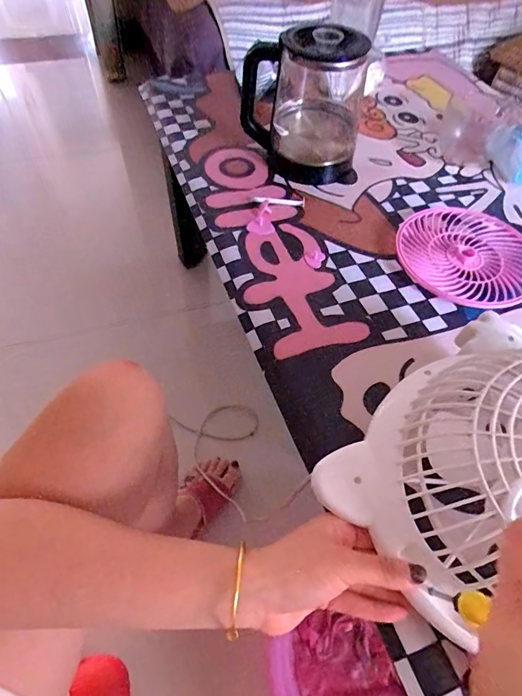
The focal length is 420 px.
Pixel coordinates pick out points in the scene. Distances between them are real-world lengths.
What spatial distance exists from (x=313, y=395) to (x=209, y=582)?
21.5 cm

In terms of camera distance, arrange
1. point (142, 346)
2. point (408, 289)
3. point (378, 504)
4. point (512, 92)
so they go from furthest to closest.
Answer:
point (512, 92)
point (142, 346)
point (408, 289)
point (378, 504)

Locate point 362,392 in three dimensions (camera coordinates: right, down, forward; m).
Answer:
(0.107, 0.047, 0.444)

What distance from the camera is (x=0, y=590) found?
0.289 m

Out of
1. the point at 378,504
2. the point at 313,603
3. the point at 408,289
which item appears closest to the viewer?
the point at 313,603

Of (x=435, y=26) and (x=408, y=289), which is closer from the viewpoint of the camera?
(x=408, y=289)

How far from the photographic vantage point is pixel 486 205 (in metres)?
0.643

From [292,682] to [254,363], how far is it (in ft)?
1.850

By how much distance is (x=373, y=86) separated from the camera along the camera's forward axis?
2.781 feet

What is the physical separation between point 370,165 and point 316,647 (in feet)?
2.543

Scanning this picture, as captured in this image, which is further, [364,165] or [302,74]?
[364,165]

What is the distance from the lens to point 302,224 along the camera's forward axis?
23.47 inches

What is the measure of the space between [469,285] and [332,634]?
22.54 inches

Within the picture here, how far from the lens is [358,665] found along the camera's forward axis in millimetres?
645

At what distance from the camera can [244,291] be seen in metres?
0.519

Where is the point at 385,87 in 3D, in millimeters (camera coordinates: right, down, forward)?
(257, -536, 861)

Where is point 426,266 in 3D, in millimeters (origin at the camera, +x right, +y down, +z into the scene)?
(218, -108, 548)

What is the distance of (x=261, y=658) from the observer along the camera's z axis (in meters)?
0.661

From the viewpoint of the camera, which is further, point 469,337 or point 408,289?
point 408,289

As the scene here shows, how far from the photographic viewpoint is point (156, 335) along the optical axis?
37.81 inches

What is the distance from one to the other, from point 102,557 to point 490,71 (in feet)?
5.678

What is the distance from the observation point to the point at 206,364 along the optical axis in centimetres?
93.2

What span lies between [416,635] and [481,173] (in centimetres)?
66.9
